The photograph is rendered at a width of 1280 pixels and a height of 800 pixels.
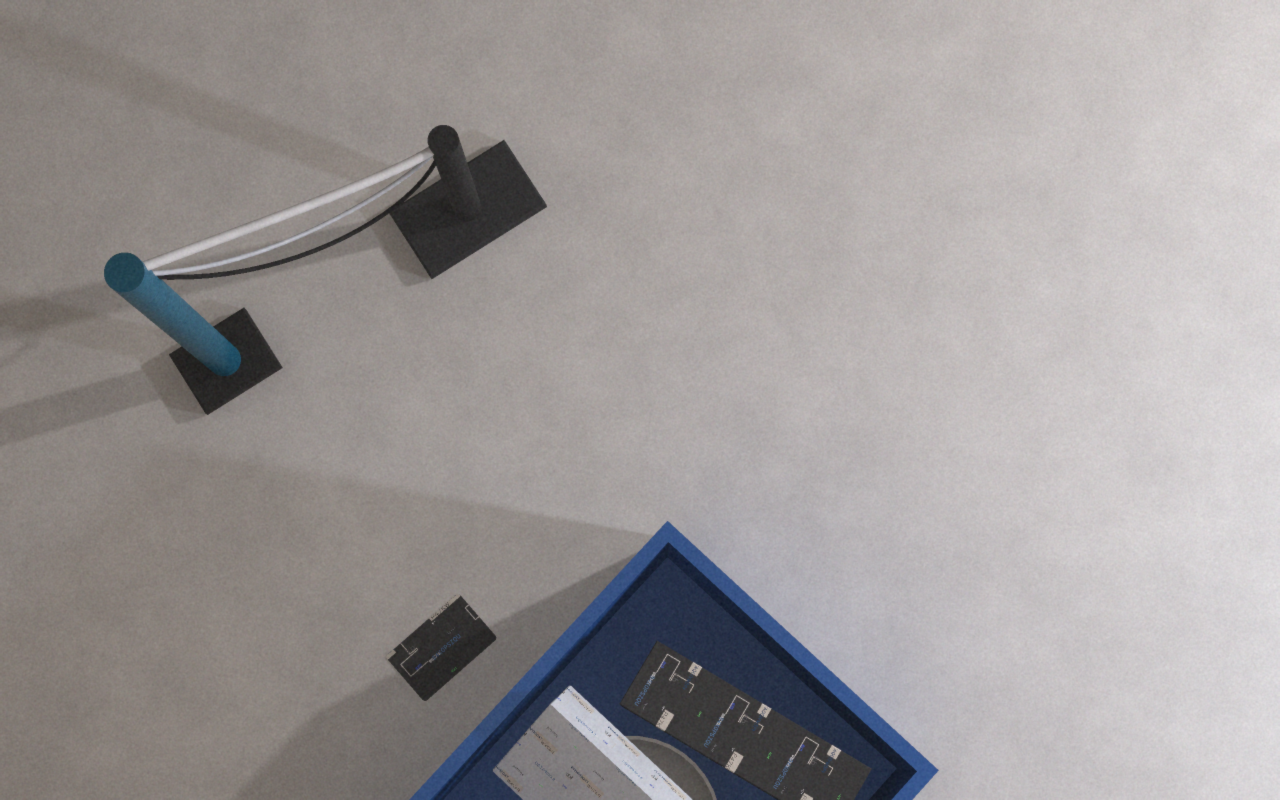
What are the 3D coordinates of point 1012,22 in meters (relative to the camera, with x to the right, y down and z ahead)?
(0.344, -0.348, 2.201)

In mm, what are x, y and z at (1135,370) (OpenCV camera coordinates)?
(448, -27, 2155)

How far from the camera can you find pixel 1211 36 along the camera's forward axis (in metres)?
2.198

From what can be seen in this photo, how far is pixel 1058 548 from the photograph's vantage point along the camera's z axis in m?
2.133

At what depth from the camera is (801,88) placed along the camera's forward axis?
219.4 cm

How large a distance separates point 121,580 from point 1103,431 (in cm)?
89.1

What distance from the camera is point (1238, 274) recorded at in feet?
7.108

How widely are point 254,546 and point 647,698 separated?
415 mm

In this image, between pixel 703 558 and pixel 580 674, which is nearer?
pixel 703 558

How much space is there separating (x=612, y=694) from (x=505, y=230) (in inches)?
16.90

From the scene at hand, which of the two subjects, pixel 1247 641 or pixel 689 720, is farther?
pixel 1247 641

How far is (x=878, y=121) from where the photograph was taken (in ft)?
7.181

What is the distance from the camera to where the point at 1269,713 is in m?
2.111

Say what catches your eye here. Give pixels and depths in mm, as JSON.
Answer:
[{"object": "card", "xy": [441, 647], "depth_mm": 2124}]

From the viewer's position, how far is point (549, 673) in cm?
198.4

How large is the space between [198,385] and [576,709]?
1.583 feet

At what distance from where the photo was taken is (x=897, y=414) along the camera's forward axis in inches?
84.68

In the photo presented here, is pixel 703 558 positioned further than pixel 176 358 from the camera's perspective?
No
